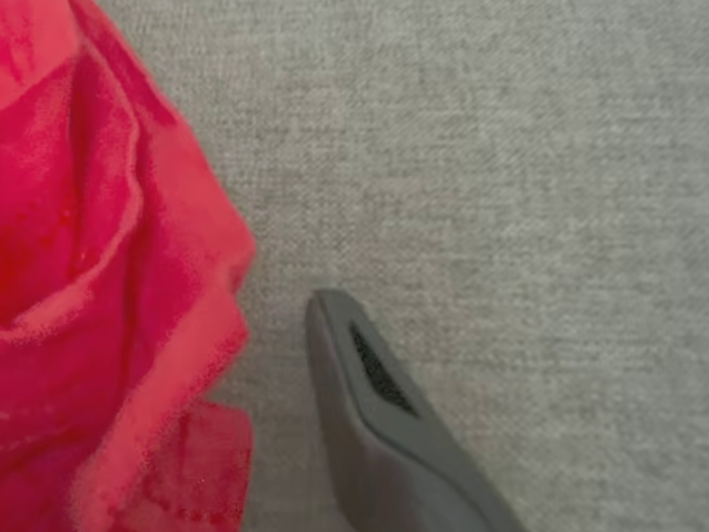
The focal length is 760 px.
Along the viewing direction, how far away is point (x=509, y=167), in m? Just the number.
0.104
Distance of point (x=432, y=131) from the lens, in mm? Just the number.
107
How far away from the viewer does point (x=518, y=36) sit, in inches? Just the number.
4.4
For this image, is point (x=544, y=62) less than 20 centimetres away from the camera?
yep
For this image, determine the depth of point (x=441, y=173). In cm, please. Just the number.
10.4
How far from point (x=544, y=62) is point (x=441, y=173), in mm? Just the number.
21
